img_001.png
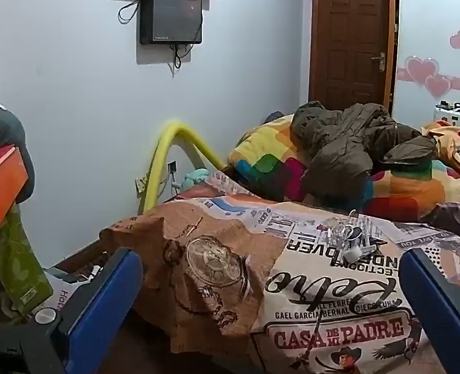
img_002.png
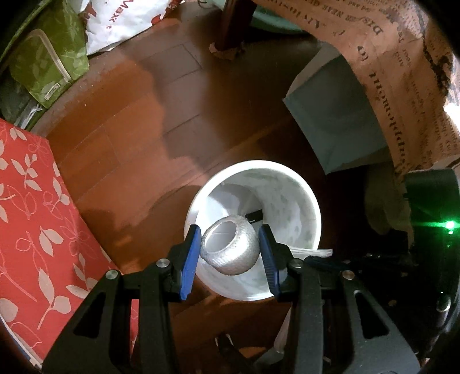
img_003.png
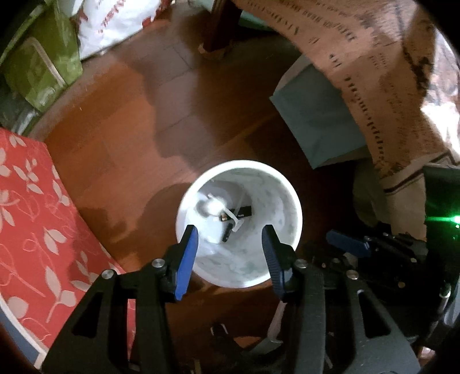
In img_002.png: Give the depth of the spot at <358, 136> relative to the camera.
30.0 cm
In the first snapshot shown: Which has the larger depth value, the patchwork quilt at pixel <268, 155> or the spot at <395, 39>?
the spot at <395, 39>
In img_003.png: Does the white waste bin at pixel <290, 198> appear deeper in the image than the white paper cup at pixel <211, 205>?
nope
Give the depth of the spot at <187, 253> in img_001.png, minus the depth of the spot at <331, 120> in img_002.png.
30.7 cm
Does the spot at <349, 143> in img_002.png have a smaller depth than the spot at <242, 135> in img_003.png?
yep
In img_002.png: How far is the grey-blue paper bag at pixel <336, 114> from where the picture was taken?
31.7 cm
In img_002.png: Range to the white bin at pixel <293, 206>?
27.3 cm
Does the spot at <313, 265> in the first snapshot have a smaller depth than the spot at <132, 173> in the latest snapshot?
nope
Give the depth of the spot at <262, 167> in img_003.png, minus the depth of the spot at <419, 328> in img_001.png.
-21.1 cm
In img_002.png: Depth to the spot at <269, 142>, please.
41.5 cm
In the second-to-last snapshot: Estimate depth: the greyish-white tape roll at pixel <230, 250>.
10.1 cm
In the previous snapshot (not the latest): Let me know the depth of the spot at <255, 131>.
40.8 cm
